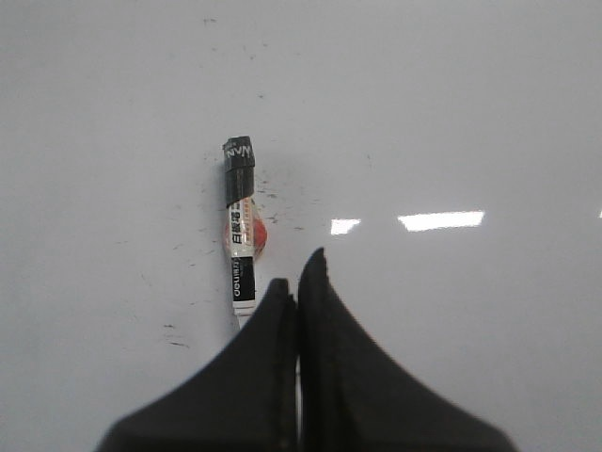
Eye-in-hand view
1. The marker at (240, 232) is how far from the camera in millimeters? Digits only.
300
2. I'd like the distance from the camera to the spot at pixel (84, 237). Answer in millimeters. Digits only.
324
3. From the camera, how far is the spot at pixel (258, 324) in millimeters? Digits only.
97
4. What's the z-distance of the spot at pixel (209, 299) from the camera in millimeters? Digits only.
322
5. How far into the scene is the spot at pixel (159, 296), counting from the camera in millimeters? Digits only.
321
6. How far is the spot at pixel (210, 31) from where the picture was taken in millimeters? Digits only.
342
